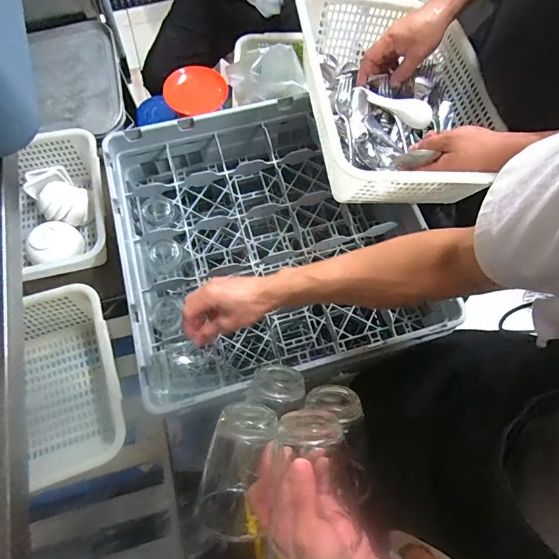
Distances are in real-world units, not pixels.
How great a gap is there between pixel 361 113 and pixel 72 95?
0.743m

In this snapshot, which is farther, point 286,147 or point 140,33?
point 140,33

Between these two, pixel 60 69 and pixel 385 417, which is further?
pixel 60 69

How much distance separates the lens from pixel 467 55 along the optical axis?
2.046ft

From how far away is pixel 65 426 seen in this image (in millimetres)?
681

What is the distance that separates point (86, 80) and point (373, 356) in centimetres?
95.2

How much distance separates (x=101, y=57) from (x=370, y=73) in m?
0.704

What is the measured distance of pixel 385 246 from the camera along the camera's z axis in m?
0.431

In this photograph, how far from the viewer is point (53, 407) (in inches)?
27.22

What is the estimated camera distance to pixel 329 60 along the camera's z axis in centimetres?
68.2

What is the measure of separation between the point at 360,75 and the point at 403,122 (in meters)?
0.112

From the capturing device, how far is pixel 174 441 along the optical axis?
836mm

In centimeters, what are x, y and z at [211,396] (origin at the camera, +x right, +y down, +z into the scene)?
(-9.5, 16.5, 51.9)

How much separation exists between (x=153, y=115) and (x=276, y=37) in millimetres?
434

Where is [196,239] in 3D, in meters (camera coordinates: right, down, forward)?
(-0.166, -0.080, 0.742)

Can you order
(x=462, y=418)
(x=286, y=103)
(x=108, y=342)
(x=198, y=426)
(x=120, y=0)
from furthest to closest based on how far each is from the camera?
(x=120, y=0) → (x=198, y=426) → (x=286, y=103) → (x=108, y=342) → (x=462, y=418)

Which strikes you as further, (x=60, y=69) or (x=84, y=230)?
(x=60, y=69)

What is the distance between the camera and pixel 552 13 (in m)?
0.459

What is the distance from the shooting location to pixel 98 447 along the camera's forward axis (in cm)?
67.1

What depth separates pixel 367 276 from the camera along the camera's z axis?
0.428 meters

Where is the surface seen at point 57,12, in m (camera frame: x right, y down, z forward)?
(-0.548, -0.657, 0.910)

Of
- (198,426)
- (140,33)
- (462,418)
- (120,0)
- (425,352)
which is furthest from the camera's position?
(120,0)

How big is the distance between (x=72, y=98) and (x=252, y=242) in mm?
629
